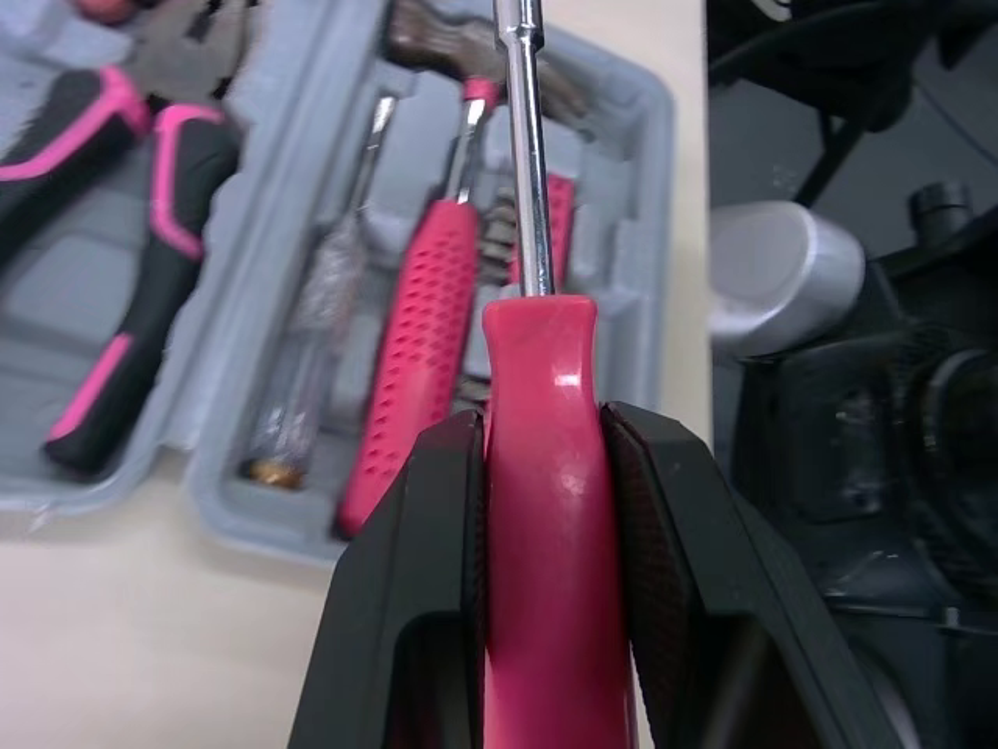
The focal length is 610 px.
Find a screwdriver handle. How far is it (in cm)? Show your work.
Pixel: (195, 159)
Opposite edges: (83, 472), (208, 109)
Size in the image = sqrt((208 - 83)^2 + (472 - 109)^2) = 384 px
True size: about 10.7 cm
Distance from the camera = focal length * true size / size in the image = 610 * 10.7 / 384 = 17.0 cm
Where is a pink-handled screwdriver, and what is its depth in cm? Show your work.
Pixel: (434, 292)
Opposite edges: (393, 302), (467, 321)
Size in the image = sqrt((467 - 393)^2 + (321 - 302)^2) = 76 px
True size: about 2.2 cm
Distance from the camera = focal length * true size / size in the image = 610 * 2.2 / 76 = 17.7 cm
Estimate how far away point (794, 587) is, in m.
0.060
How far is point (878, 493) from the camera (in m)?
0.255
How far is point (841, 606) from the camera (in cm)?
27.3
